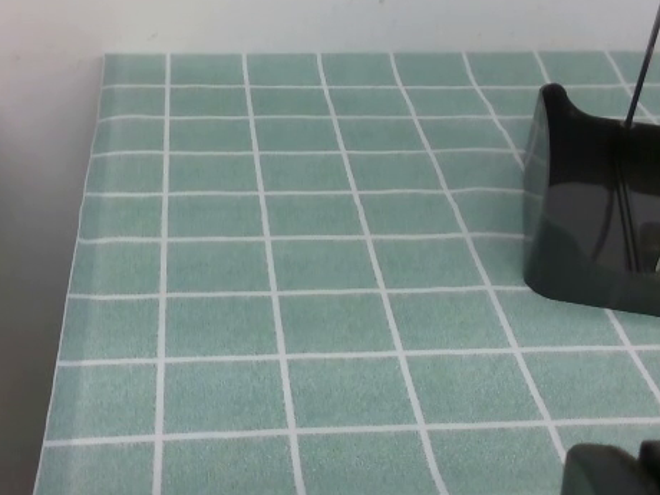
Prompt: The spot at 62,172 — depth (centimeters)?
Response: 62.1 centimeters.

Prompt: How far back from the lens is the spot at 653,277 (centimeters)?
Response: 39.3 centimeters.

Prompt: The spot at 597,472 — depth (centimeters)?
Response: 10.1 centimeters.

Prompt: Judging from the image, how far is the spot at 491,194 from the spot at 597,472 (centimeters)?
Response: 38.8 centimeters.

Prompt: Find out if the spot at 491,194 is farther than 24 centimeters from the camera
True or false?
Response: True.

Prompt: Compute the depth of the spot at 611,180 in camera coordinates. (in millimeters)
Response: 507 millimeters.

